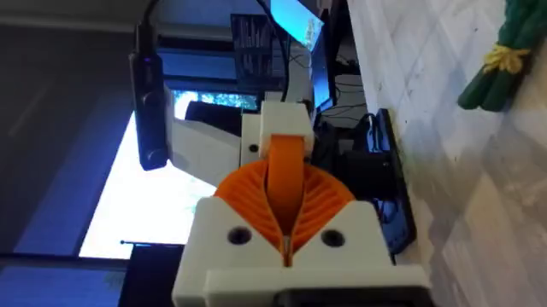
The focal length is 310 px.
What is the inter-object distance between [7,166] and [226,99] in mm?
1923

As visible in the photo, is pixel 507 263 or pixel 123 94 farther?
pixel 123 94

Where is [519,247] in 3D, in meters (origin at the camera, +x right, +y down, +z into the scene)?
(0.160, 0.066, 0.207)

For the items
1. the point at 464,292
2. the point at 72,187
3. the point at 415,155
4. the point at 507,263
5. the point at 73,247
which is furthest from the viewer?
the point at 72,187

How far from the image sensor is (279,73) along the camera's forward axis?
208.1cm

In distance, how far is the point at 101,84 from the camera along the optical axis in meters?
3.083

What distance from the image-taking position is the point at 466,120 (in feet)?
0.884

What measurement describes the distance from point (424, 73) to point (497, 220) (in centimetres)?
18.5

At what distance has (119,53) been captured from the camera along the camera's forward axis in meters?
3.337

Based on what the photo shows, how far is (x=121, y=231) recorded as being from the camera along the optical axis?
2.357 m

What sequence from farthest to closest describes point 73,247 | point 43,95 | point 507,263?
1. point 43,95
2. point 73,247
3. point 507,263

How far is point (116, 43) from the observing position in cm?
340.4

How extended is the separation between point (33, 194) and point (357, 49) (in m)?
2.760

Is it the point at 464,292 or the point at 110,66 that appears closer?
the point at 464,292

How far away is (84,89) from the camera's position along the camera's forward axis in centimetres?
302.0

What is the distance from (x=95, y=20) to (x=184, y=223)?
242.8cm

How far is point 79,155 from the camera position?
2.640 m

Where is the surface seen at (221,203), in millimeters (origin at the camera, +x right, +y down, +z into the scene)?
(-22, 22, 127)

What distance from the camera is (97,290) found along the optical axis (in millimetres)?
2049

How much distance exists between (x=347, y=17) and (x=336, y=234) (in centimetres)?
102.5

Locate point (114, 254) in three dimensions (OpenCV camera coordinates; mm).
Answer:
(-1173, 767, 2259)

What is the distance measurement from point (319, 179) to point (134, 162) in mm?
2827

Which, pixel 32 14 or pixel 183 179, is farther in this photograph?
pixel 32 14
